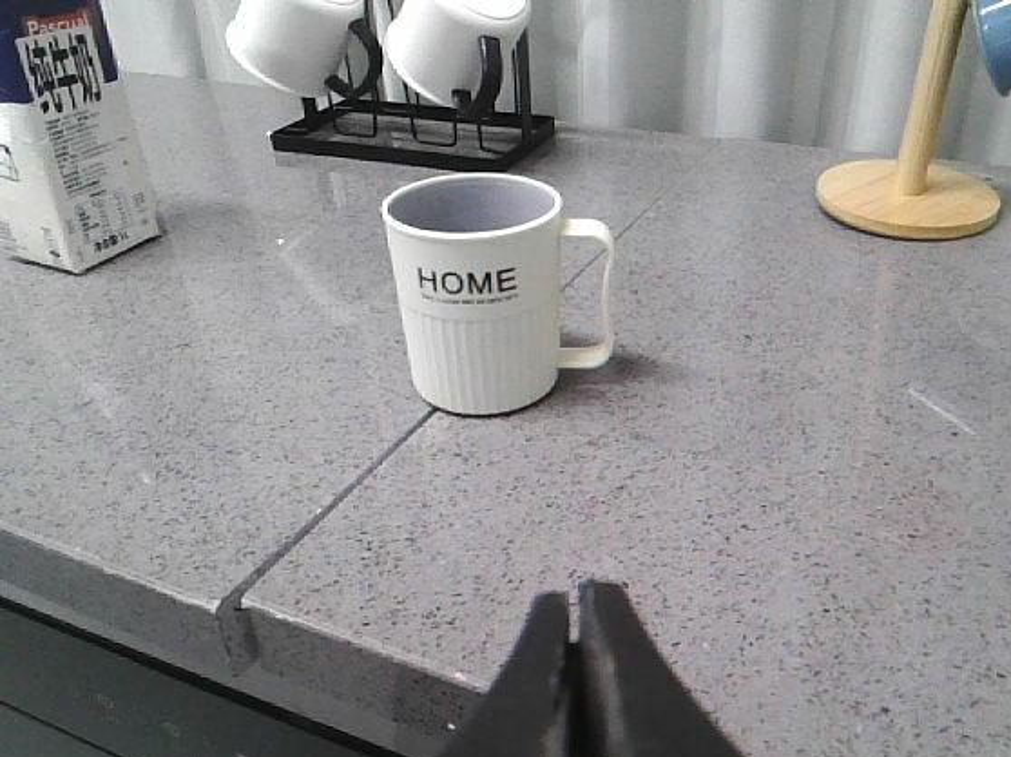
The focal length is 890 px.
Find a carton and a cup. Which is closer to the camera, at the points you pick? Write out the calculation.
Carton: pixel (78, 203), depth ~ 56.5 cm
Cup: pixel (473, 236), depth ~ 38.3 cm
Comparison: 38.3 < 56.5
Closer to the camera: cup
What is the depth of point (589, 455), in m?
0.411
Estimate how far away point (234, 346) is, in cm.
50.6
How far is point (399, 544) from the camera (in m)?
0.364
